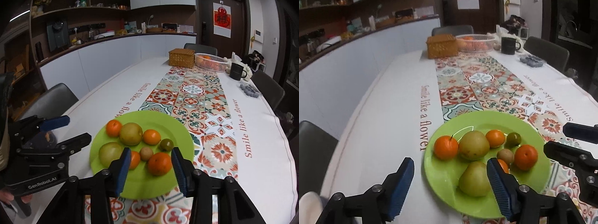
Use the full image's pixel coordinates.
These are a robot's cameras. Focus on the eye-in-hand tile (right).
<question>What's the depth of the small brown kiwi at x=505, y=155 in this frame? (in millimeters)</question>
<answer>Approx. 216 millimeters.</answer>
<question>What's the depth of the green plate at x=449, y=179 in this frame? (in millimeters)</question>
<answer>Approx. 212 millimeters.</answer>
<question>What's the depth of the orange at x=446, y=147 in this frame? (in millimeters)</question>
<answer>Approx. 223 millimeters.</answer>
<question>What's the depth of the green fruit at x=513, y=139 in this frame? (in millimeters)</question>
<answer>Approx. 242 millimeters.</answer>
<question>What's the depth of the wicker box at x=443, y=46 in this frame? (in millimeters)</question>
<answer>Approx. 672 millimeters.</answer>
<question>open gripper how much for the orange at x=446, y=147? (in millimeters)</question>
<answer>Approx. 40 millimeters.</answer>
